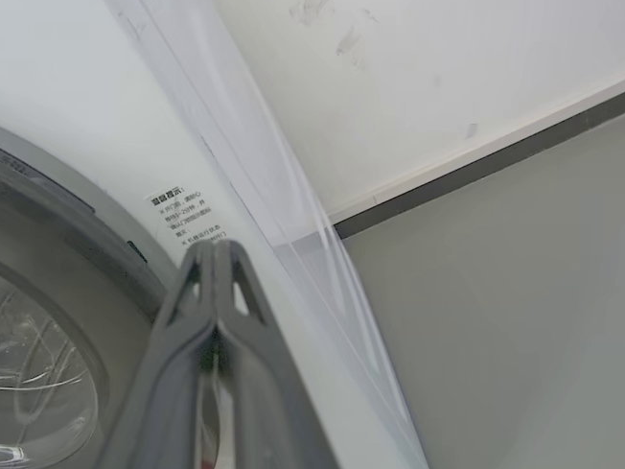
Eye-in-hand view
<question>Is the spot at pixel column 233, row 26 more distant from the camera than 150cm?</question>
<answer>No.</answer>
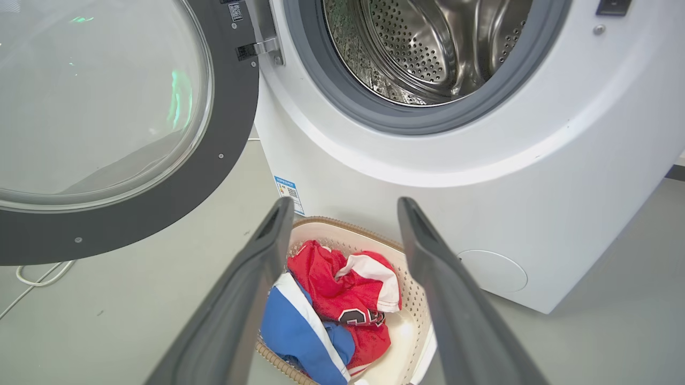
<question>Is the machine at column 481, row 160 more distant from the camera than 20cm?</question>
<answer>Yes.</answer>
